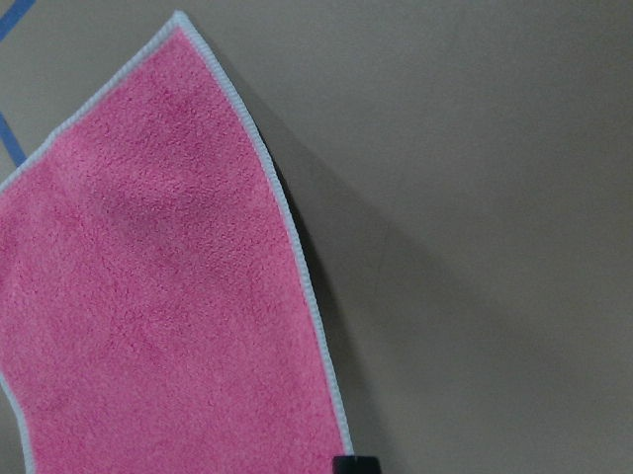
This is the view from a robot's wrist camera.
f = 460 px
From the camera's point of view, is the spot at <484, 80> more than 10 centimetres away?
A. Yes
B. No
-> A
What's the straight distance from the spot at <591, 393> over to the spot at <484, 80>?
A. 7.1 centimetres
B. 14.5 centimetres
-> B
ok so the spot at <420, 158> and the spot at <51, 134>, which one is further away from the camera in this shot
A. the spot at <51, 134>
B. the spot at <420, 158>
-> A
From the camera's point of view, which is nearer: the spot at <591, 393> or the spot at <3, 298>?
A. the spot at <3, 298>
B. the spot at <591, 393>
-> B
What distance is the spot at <601, 352> from the camera at?
A. 12.8 centimetres
B. 19.6 centimetres
C. 46.1 centimetres
D. 30.0 centimetres
-> B
Tell me the distance between the spot at <51, 134> and the spot at <601, 352>.
A. 58.7 centimetres
B. 8.3 centimetres
C. 15.9 centimetres
D. 30.6 centimetres
-> D
